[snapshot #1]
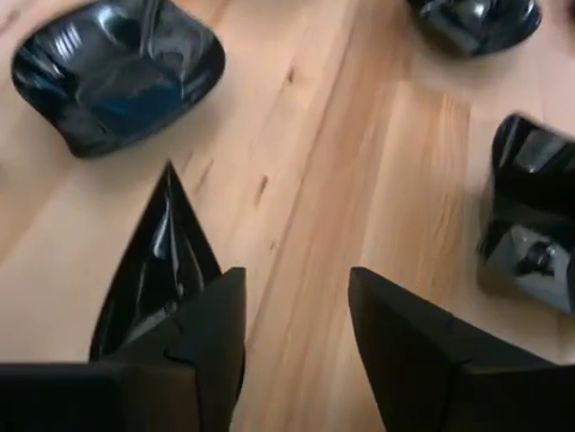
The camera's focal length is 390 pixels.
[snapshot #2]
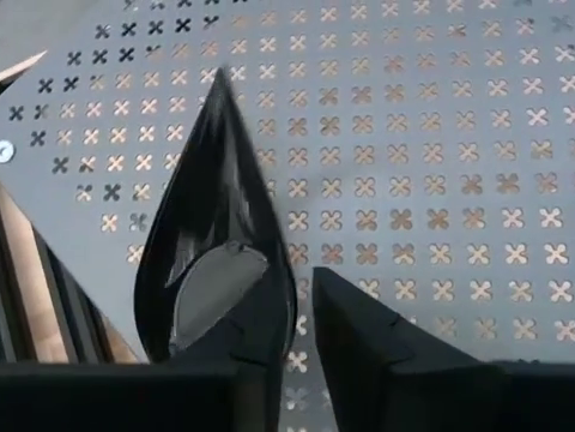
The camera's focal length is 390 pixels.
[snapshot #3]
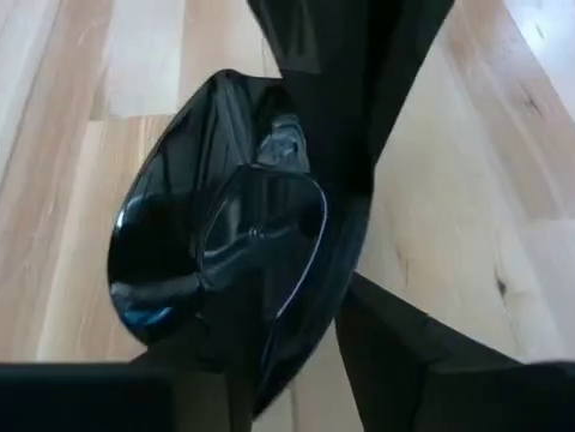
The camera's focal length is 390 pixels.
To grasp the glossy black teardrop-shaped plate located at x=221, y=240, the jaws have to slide left.
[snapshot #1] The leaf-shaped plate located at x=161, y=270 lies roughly 61 millimetres from the fingertips.
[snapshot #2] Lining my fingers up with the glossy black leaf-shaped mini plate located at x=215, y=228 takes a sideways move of 26 millimetres to the left.
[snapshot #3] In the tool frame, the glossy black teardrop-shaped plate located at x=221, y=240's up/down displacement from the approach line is 15 millimetres up.
